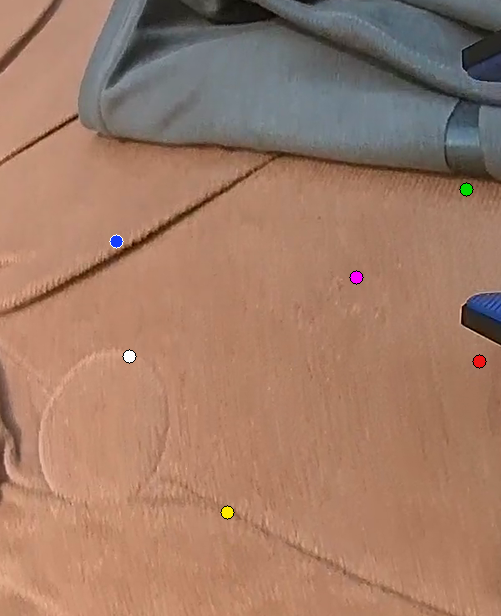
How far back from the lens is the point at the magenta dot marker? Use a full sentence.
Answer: The photo places the point at the magenta dot marker at a depth of 15.2 cm.
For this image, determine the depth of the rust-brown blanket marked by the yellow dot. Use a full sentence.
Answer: The distance from the camera to the rust-brown blanket marked by the yellow dot is 12.9 cm.
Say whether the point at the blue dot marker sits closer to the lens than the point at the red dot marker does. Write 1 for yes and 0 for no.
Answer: 0
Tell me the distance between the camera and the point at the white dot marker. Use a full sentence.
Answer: The point at the white dot marker sits 16.6 cm from the camera.
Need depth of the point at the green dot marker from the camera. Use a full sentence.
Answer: Seen from the camera, the point at the green dot marker lies at a depth of 15.4 cm.
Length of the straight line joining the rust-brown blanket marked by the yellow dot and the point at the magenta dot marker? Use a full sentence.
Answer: As the crow flies, the rust-brown blanket marked by the yellow dot to the point at the magenta dot marker is 7.8 cm.
